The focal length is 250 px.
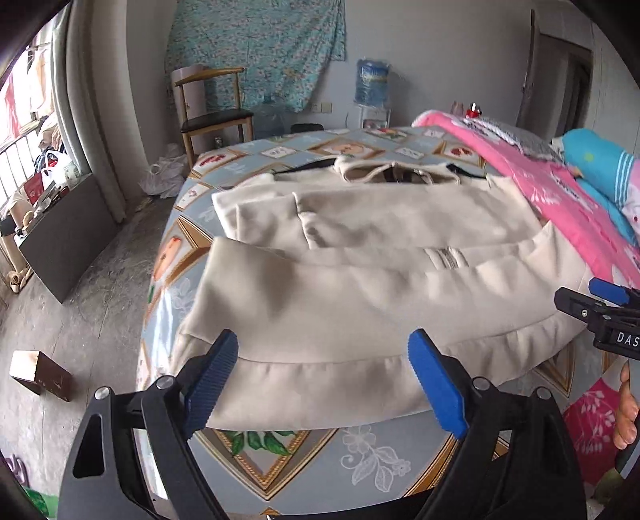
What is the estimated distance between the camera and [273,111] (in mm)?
1468

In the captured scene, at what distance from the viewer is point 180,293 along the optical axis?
21.6cm

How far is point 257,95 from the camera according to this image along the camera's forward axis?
1.483 metres

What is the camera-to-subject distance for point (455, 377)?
0.234 ft

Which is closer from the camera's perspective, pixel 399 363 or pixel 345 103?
pixel 399 363

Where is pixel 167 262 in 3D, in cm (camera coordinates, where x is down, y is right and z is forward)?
(-0.9, -18.7, 25.9)

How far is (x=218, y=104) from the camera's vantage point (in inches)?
56.90

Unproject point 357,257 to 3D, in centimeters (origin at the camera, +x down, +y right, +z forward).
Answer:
(-1.0, 3.2, 21.0)

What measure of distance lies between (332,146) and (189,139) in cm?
97.7

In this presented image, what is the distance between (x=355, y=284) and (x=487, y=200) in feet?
0.965

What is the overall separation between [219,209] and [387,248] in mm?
216

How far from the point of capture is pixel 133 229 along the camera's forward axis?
1.062 m

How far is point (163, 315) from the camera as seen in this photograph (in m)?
0.202

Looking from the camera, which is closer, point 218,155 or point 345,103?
point 218,155

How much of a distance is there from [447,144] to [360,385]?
63.6 cm

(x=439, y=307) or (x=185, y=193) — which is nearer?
(x=439, y=307)

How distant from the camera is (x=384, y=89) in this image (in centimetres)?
144.6

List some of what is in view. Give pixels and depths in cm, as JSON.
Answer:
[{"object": "bed", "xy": [303, 459], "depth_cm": 12.5}, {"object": "hoodie", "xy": [360, 280], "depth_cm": 20.3}]
